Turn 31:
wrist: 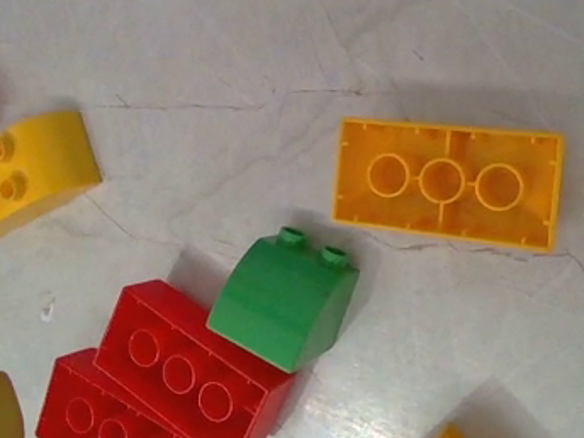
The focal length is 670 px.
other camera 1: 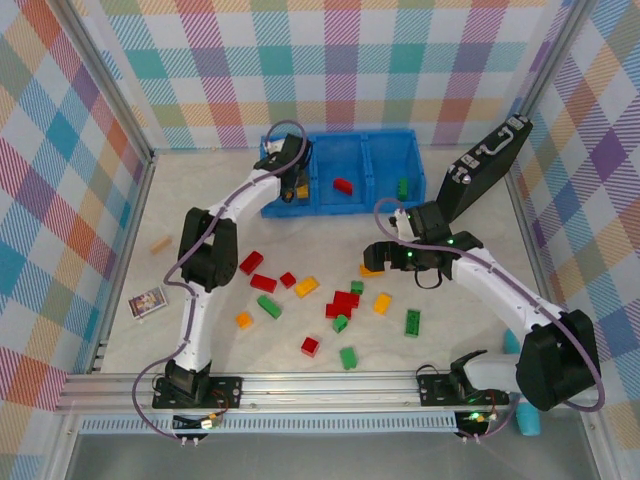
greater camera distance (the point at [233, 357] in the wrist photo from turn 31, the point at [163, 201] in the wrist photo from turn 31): The point at [163, 201] in the wrist photo from turn 31.
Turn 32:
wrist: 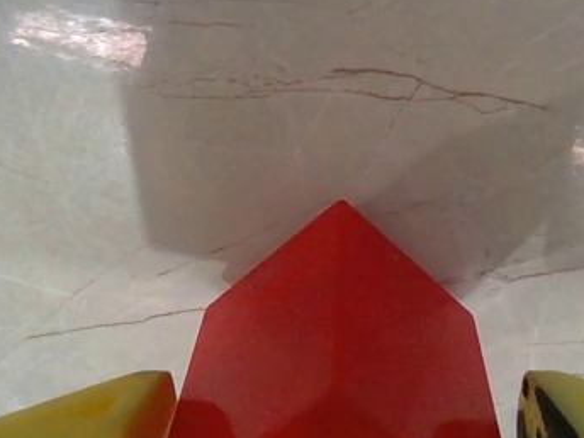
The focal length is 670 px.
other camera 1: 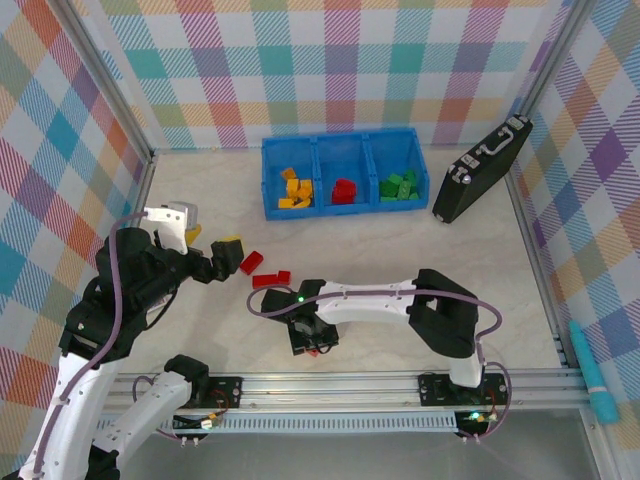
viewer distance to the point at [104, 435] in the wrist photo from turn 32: 76 millimeters.
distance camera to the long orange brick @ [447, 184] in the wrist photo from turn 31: 187 millimeters.
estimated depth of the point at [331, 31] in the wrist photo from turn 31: 220 millimeters.
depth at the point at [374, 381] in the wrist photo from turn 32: 75 millimeters.
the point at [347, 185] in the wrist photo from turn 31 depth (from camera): 198 millimeters.
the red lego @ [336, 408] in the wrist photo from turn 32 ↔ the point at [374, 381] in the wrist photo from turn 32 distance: 7 millimeters.
